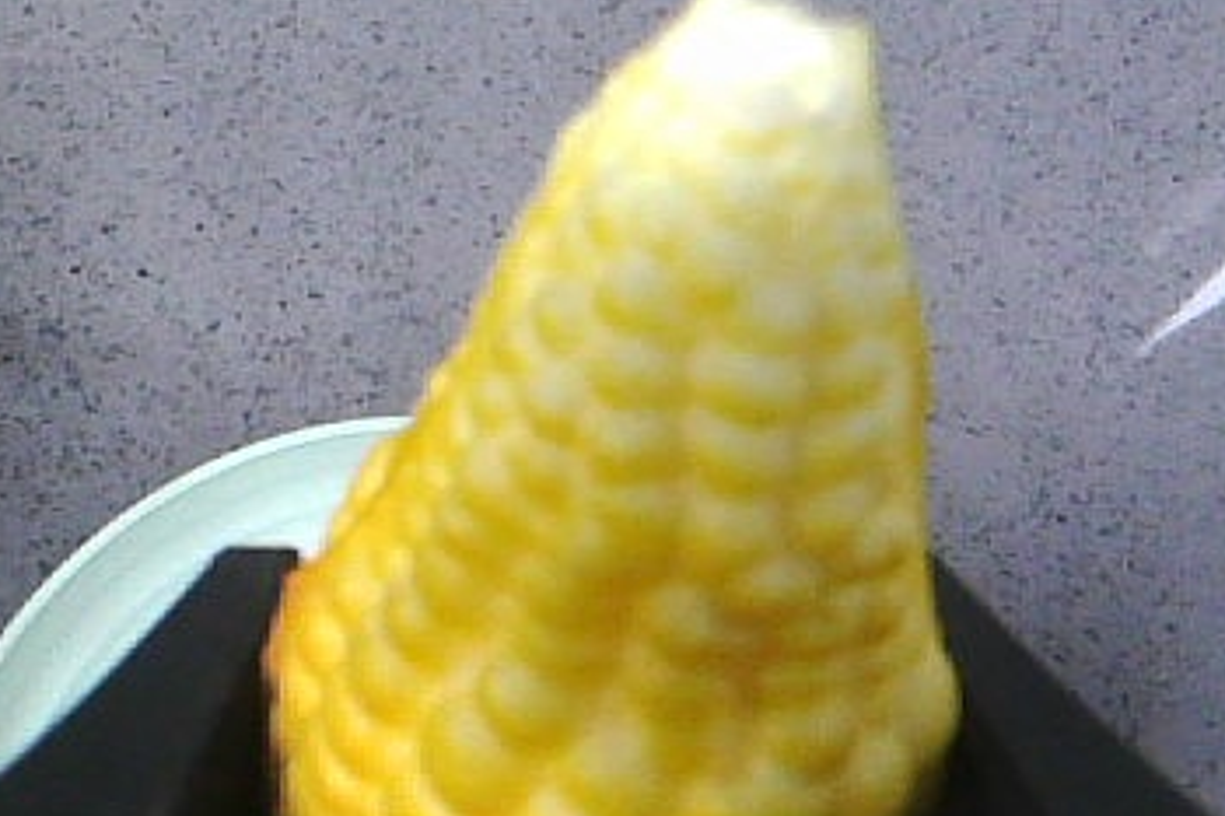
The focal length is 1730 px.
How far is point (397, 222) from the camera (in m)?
0.43
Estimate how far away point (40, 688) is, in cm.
36.1
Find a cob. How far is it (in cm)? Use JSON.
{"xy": [621, 691], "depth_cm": 8.5}
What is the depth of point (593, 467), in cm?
8.3
